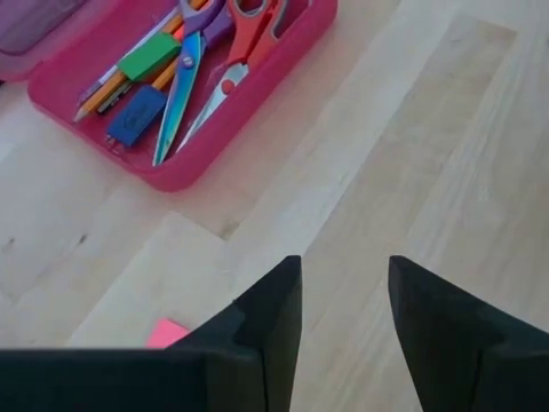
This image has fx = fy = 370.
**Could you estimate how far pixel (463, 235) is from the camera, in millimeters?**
It's roughly 211 mm from the lens.

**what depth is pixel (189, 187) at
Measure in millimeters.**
Pixel (189, 187) sits about 259 mm away.

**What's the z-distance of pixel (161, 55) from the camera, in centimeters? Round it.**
29 cm, roughly.

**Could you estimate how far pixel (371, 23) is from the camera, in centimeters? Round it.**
29 cm from the camera.

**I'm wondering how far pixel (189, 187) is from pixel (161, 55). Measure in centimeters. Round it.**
roughly 11 cm

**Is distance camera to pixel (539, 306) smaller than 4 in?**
no

